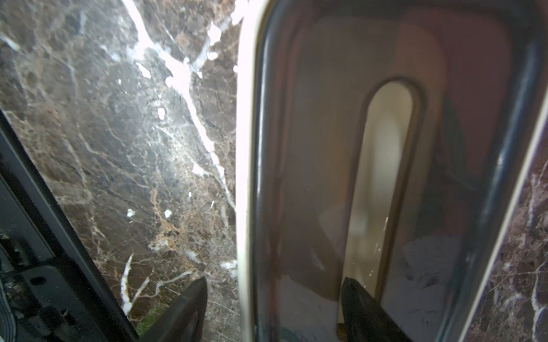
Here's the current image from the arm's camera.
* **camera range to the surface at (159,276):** 15.8 cm
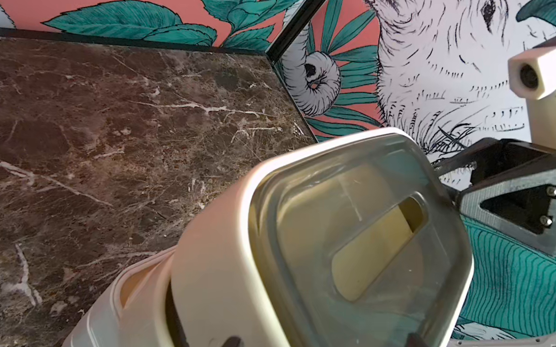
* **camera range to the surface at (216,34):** 78.9 cm
